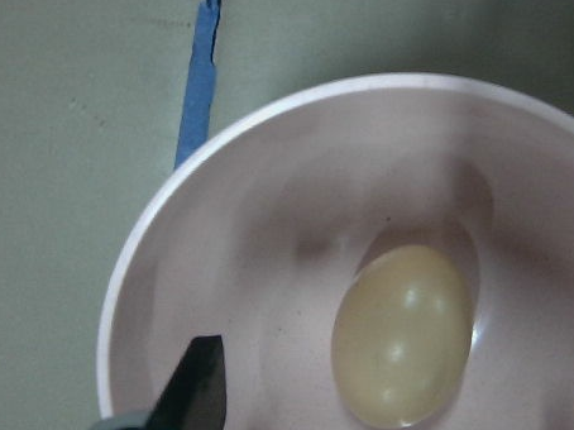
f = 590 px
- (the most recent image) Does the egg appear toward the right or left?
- Right
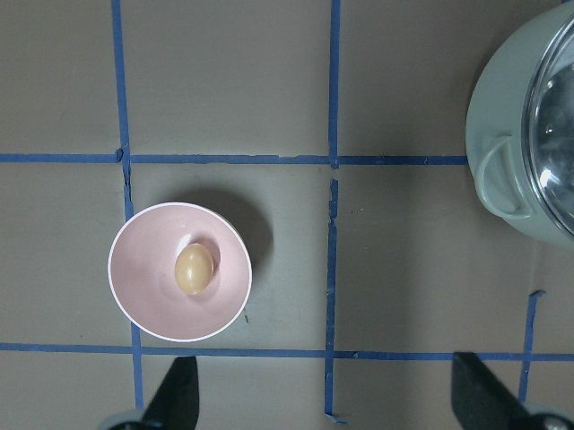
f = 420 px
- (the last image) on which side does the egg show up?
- Left
